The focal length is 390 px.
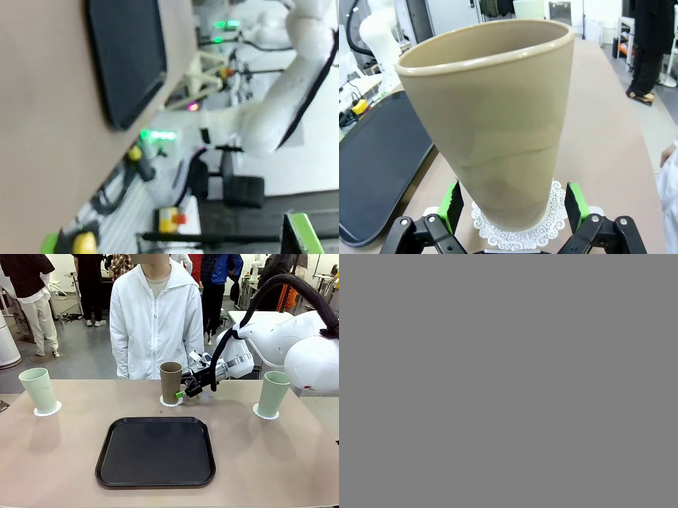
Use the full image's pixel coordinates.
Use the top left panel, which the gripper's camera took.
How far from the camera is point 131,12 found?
0.70 metres

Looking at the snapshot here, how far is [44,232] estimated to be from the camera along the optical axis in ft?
1.51

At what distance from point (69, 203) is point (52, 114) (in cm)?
12.6

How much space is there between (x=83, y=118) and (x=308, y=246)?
481 mm

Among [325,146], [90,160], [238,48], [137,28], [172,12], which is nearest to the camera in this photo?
[90,160]

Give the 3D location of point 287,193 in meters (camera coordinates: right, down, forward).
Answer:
(1.331, 0.767, 4.275)

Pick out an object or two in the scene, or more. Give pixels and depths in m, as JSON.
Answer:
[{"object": "tray", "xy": [128, 42], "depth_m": 0.685}]

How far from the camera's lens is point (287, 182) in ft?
13.86

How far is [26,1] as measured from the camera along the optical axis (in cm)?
42.3

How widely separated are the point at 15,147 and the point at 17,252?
0.398 ft

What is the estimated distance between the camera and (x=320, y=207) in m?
4.07

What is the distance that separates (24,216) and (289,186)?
13.592 feet

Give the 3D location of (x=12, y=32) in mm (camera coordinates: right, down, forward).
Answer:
(-174, -103, 403)

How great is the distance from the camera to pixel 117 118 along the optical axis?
63.6 cm

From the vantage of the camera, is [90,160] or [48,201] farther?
[90,160]

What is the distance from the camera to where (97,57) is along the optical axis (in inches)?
22.67

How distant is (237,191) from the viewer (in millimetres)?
3905

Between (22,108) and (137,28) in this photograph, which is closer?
(22,108)
